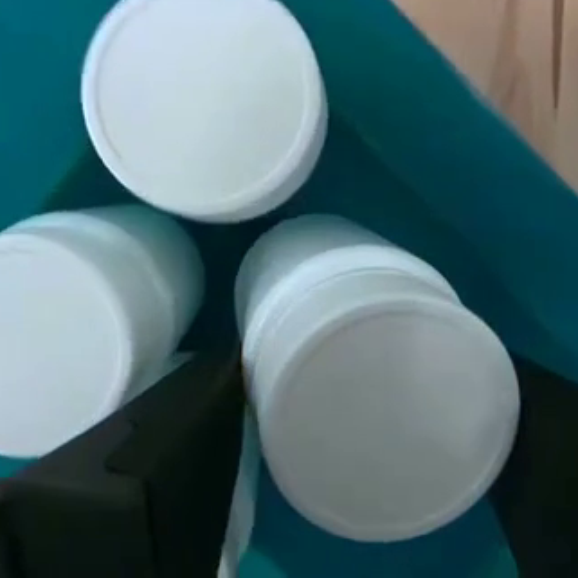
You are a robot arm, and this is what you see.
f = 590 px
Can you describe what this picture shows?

Three white round-lidded containers are seen from above on a teal surface, with dark gripper parts at the lower edge and a bit of wood in the top right corner.

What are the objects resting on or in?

Something teal, near light wood

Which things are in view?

Three white containers with round lids, dark gripper parts, a teal surface and some light wood.

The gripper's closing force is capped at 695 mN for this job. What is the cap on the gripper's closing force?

695 mN

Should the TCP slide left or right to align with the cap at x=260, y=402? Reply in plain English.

left

